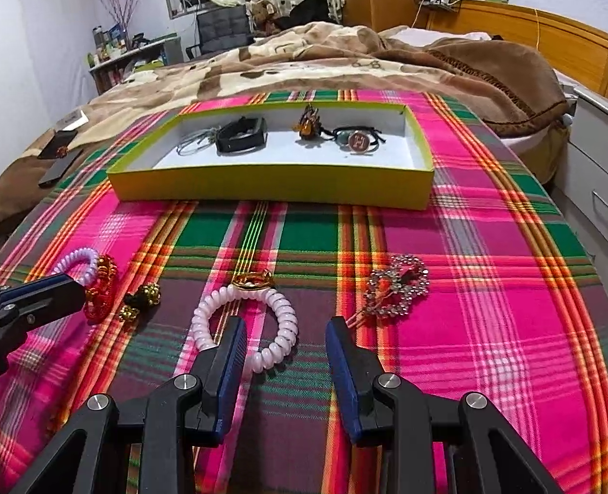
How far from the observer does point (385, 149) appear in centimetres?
27.2

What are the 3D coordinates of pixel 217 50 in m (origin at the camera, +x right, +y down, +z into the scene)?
(-0.686, -1.649, 1.994)

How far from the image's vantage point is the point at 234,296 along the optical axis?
15.7cm

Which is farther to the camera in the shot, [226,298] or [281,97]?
[281,97]

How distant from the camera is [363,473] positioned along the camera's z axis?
9.0cm

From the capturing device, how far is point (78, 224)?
0.758 ft

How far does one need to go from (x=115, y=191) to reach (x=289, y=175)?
0.577ft

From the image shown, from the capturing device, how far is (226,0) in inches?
70.92

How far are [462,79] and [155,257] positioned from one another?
89.4cm

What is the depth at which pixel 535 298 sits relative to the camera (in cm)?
14.0

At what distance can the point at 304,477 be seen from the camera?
9.1cm

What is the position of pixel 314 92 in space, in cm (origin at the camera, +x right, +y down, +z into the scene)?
(2.0, -25.0, 43.6)

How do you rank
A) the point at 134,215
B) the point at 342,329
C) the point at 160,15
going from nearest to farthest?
the point at 342,329 → the point at 134,215 → the point at 160,15

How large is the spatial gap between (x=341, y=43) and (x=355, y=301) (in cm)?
130.9

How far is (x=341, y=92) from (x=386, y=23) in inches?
68.54

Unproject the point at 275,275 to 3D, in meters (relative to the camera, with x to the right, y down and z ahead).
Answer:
(-0.017, 0.017, 0.171)

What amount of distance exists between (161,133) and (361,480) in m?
0.368

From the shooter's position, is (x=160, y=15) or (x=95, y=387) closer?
(x=95, y=387)

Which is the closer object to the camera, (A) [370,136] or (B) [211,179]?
(B) [211,179]

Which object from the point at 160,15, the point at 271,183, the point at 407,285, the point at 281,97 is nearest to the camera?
the point at 407,285

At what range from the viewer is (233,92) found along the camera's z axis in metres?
0.699

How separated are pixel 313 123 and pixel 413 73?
2.453ft

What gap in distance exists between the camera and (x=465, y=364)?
0.395 feet
